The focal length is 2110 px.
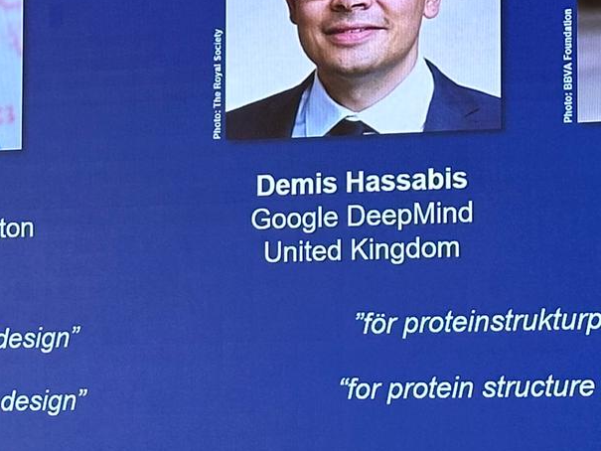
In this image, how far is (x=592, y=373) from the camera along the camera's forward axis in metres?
4.54

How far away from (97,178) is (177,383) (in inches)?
20.2

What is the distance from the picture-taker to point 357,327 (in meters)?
4.67

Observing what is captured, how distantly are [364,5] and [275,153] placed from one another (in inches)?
15.3

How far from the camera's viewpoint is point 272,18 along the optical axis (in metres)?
4.78

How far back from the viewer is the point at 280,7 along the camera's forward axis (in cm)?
478

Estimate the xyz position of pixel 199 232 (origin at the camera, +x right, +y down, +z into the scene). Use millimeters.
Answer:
(-230, 17, 4773)

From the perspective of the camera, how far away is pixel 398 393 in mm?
4627

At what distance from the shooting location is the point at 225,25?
15.8 feet

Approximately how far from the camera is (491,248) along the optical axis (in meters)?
4.63

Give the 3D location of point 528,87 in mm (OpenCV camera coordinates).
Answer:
(500, -302, 4644)

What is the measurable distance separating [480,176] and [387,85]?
0.96ft

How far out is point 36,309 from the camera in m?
4.84

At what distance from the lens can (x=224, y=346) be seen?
186 inches

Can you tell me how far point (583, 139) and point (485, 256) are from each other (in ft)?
1.09

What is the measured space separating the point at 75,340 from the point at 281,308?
0.49 metres

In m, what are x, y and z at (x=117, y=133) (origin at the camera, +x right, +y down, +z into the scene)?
(-0.42, -0.21, 4.84)

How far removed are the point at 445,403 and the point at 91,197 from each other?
3.09 feet
